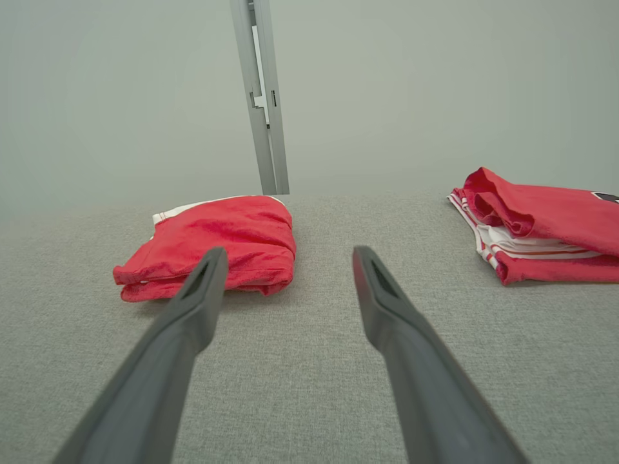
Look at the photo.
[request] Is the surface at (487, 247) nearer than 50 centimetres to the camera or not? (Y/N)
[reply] Y.
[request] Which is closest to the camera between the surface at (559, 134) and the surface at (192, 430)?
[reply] Closer: the surface at (192, 430)
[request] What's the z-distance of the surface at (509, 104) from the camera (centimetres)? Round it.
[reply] Its depth is about 71 centimetres.
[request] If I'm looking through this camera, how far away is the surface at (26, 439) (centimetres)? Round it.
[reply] About 20 centimetres from the camera.
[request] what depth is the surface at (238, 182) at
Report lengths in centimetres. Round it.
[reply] Roughly 86 centimetres.
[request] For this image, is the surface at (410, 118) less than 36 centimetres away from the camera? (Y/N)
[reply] N.
